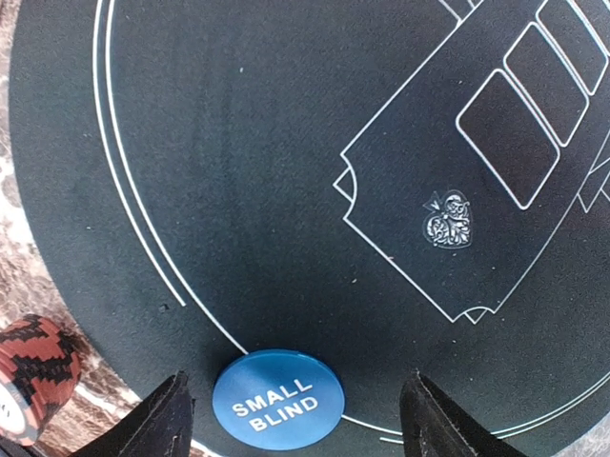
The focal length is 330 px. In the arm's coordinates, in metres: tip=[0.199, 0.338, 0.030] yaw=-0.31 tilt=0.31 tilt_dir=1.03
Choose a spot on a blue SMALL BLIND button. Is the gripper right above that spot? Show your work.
Blue SMALL BLIND button: pixel (278, 399)
Where the gripper would land: (295, 374)
Offset right in the picture ~ -0.006 m
Offset up in the picture ~ -0.010 m
Picture right, in the arm's axes = (cos(yaw), sin(yaw)) = (cos(-0.31), sin(-0.31)) = (0.952, -0.305)
Picture up, in the arm's axes = (-sin(yaw), cos(yaw)) = (0.305, 0.952)
Move = offset right * picture right + offset up * picture up = -0.006 * (0.952, -0.305) + (-0.010) * (0.305, 0.952) = (-0.009, -0.008) m
Target = tip + move = (0.199, 0.338) + (-0.009, -0.008) = (0.190, 0.330) m
Length of the move = sqrt((-0.009)**2 + (-0.008)**2) = 0.012 m
Lined up (within 0.02 m)? 0.012 < 0.02, so yes
